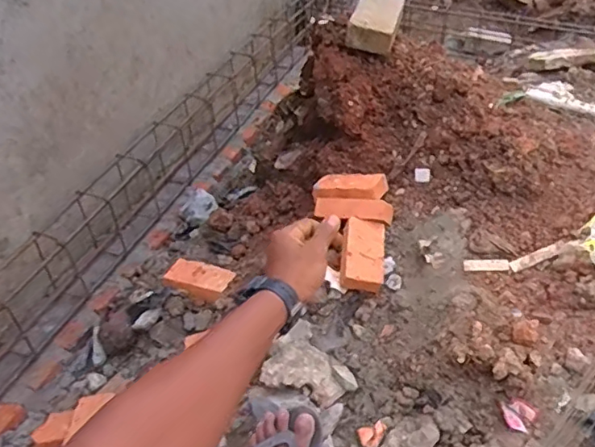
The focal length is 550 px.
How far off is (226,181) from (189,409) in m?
1.55

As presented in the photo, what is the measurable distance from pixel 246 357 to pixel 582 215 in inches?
33.72

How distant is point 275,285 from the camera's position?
2.026 ft

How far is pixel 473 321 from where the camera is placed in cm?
93.1

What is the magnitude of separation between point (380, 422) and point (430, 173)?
2.005 feet

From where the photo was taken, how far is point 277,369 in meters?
0.98

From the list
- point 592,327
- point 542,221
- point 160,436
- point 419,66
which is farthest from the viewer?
point 419,66

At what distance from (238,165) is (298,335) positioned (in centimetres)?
109.6

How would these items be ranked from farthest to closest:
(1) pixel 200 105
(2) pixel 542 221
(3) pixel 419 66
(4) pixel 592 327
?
(1) pixel 200 105 → (3) pixel 419 66 → (2) pixel 542 221 → (4) pixel 592 327

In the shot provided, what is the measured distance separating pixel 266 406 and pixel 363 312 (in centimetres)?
25.7

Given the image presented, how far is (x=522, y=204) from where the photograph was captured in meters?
1.12

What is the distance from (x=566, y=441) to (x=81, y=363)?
110.0cm

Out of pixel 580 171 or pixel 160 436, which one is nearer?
pixel 160 436

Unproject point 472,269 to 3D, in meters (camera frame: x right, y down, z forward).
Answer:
(0.348, 0.090, 1.056)

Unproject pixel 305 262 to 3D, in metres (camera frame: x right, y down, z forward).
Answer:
(0.010, 0.046, 0.639)

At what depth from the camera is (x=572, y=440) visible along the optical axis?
80.3cm

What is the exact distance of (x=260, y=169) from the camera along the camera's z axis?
1847 millimetres

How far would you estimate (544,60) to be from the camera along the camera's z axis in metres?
1.75

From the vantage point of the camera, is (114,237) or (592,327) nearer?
(592,327)

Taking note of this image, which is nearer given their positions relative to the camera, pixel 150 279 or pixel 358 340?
pixel 358 340

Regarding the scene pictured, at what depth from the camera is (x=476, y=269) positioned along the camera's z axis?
1056mm

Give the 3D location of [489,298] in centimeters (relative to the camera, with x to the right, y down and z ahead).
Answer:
(36.4, 14.1, 100.2)

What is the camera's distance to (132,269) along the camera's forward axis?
5.142 ft
